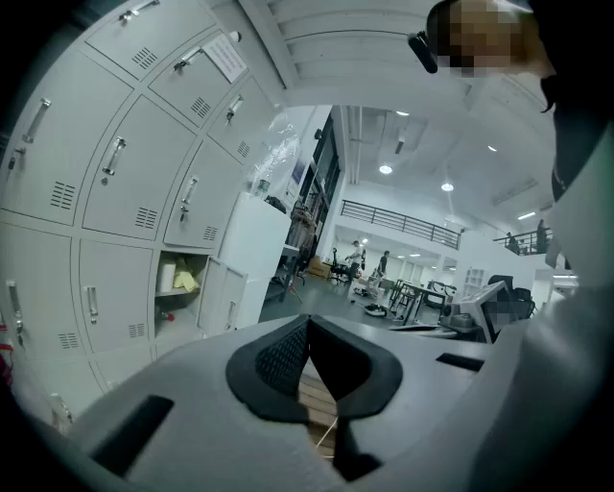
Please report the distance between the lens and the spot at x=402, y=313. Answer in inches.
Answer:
114.8 in
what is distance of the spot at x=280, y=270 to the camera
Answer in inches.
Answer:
73.5 in
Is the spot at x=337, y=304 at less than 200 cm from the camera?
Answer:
No
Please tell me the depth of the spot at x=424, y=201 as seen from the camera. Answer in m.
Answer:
5.151 m
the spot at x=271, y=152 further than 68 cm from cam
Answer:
Yes
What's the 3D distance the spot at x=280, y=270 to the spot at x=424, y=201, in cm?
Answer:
673.4 cm
